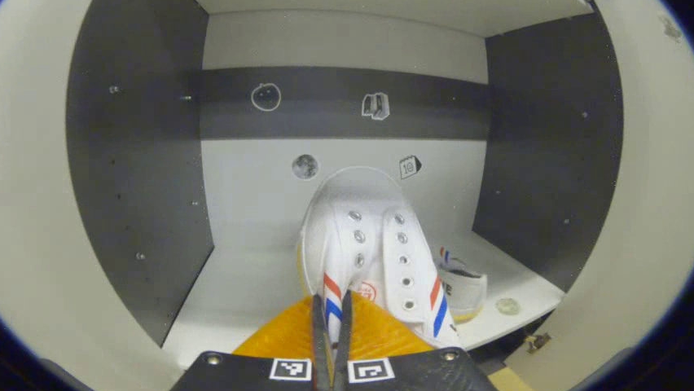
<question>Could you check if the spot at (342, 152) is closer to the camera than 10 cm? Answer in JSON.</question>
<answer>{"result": false}</answer>
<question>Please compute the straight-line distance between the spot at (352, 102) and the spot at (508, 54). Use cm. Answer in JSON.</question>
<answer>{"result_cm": 27.8}</answer>
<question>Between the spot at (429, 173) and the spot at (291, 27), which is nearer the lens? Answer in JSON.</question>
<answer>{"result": "spot at (291, 27)"}</answer>
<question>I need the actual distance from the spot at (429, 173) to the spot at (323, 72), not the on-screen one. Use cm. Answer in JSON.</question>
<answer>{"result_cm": 20.9}</answer>
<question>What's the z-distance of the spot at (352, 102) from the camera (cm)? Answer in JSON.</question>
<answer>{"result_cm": 30.0}</answer>
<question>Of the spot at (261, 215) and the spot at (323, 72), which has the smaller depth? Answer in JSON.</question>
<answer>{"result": "spot at (323, 72)"}</answer>
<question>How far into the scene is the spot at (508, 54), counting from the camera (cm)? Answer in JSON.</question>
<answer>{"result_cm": 29.4}</answer>
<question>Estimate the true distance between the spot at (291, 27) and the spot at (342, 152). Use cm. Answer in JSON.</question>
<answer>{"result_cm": 19.8}</answer>
